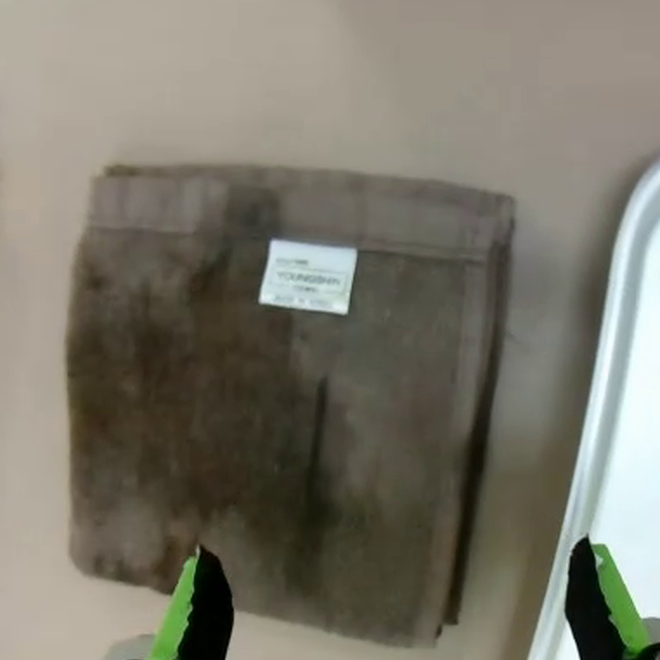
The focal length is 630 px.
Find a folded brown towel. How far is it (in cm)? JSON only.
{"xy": [288, 416], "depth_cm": 22.2}
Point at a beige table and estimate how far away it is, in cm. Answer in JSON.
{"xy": [340, 68], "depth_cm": 22.2}
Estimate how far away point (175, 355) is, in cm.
22.6
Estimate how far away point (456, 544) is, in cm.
22.1
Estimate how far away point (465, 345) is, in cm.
21.1
